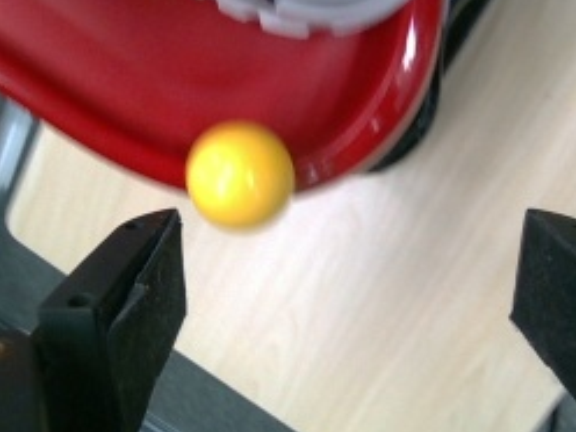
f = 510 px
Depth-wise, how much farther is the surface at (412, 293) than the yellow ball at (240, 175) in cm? 32.7 centimeters.
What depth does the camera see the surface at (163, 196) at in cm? 53.2 centimeters.
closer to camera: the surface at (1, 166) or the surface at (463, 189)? The surface at (463, 189).
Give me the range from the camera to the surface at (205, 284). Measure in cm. 53.3 centimeters.
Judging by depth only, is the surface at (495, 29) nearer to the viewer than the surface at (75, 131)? No.
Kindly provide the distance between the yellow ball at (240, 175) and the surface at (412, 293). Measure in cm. 36.3 centimeters.
